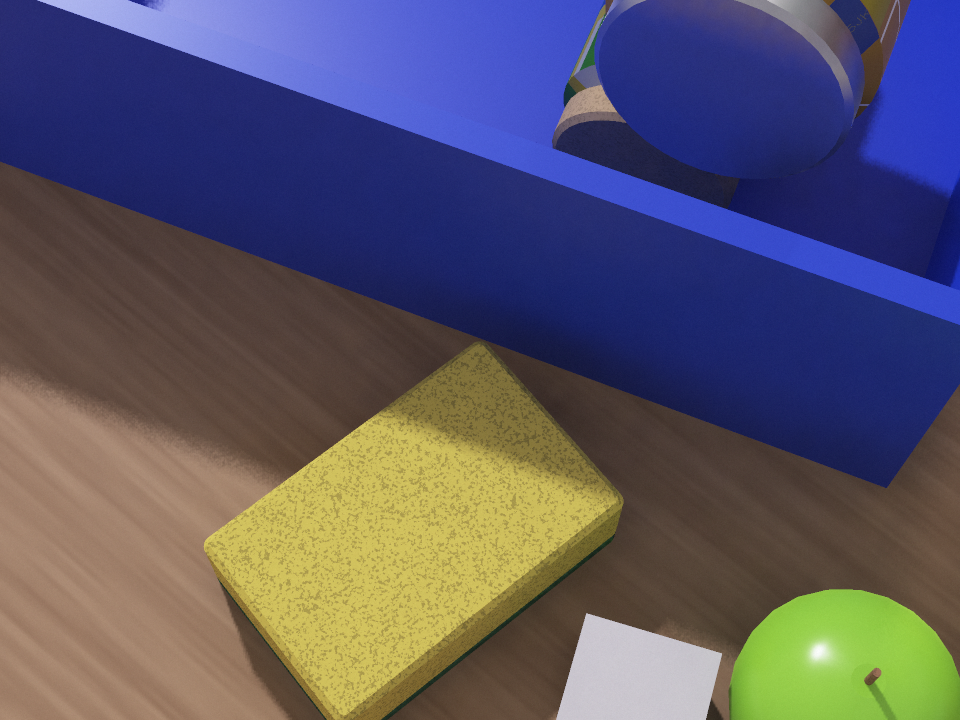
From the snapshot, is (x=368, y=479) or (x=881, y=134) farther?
(x=881, y=134)

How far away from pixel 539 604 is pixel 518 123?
0.177 m

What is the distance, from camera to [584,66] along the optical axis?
1.800 feet

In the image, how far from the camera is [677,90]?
18.67 inches

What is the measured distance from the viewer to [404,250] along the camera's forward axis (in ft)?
1.746

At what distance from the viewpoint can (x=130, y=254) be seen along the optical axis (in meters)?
0.582

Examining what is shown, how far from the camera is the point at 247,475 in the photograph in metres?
0.550

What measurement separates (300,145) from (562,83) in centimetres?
14.5

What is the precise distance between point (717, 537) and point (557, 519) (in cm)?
6.5

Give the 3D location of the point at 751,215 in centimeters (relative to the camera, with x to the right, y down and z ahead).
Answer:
(9.5, -5.1, 58.7)

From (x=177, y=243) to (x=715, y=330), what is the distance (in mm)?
198

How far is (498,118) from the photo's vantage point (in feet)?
1.976

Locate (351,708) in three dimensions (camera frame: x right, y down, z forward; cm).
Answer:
(-3.7, 10.1, 48.3)

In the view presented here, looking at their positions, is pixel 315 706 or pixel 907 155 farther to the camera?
pixel 907 155

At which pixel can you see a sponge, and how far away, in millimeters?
(415, 538), 504 millimeters

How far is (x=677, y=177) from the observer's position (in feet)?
1.790

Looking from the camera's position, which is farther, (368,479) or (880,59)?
(368,479)

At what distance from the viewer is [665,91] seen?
0.476 m
